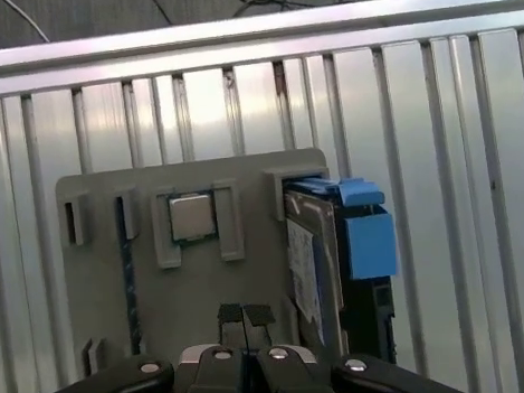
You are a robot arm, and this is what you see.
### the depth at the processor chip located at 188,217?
~32.8 cm

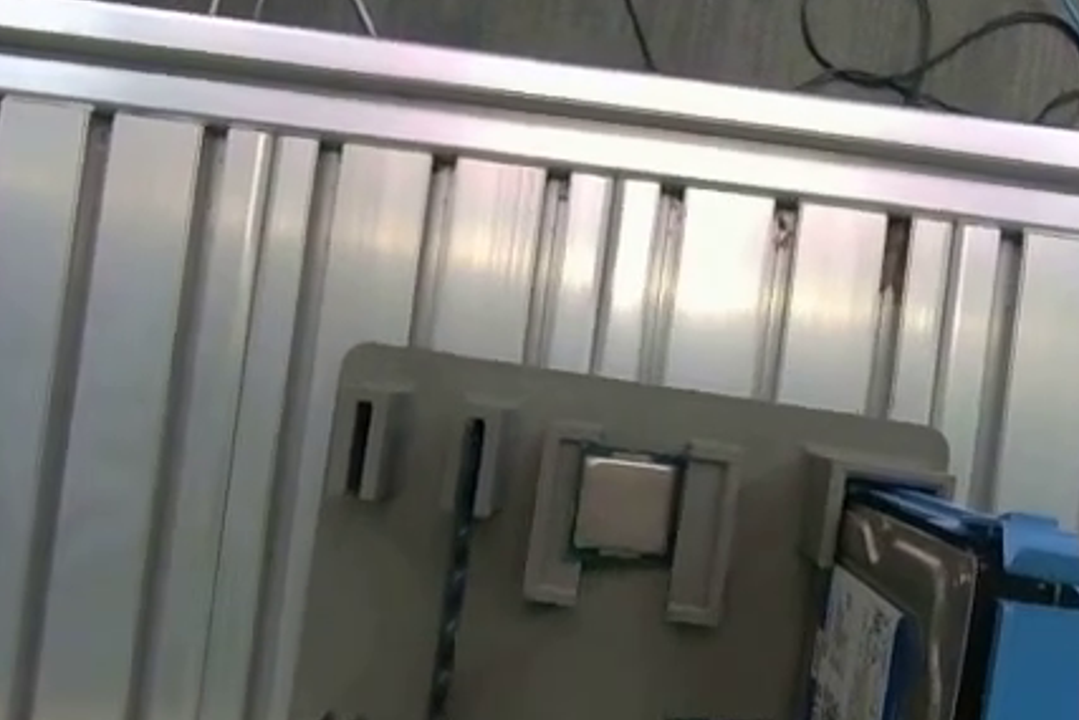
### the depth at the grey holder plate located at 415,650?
~33.4 cm

